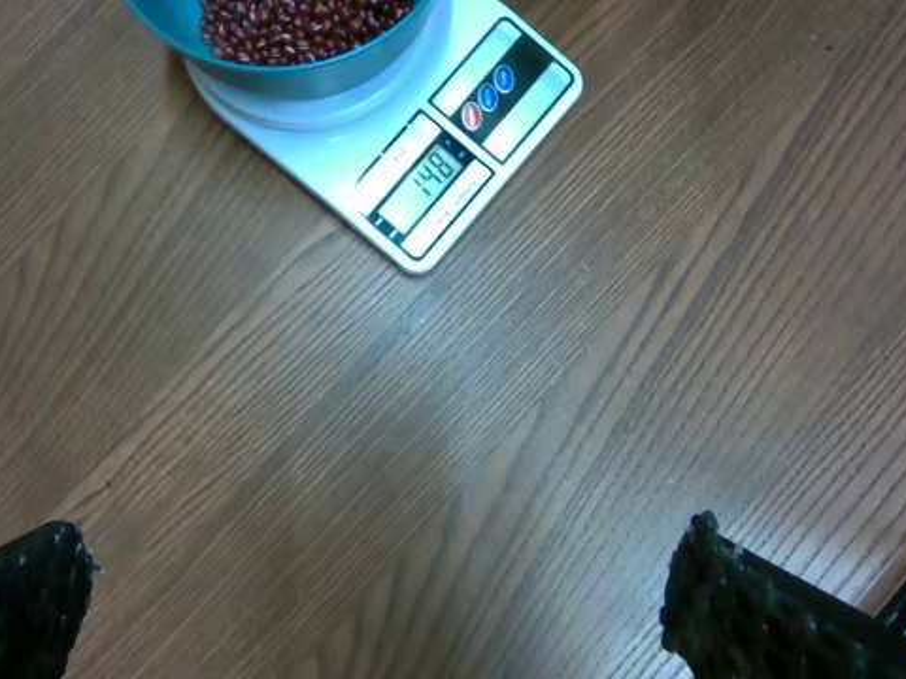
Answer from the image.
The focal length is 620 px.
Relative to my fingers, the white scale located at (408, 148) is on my right.
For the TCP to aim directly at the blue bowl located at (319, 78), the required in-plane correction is 0.032 m to the left and 0.057 m up.
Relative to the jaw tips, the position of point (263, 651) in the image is lower.
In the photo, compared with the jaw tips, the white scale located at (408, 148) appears higher.
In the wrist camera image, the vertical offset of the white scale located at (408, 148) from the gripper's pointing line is 0.019 m up.
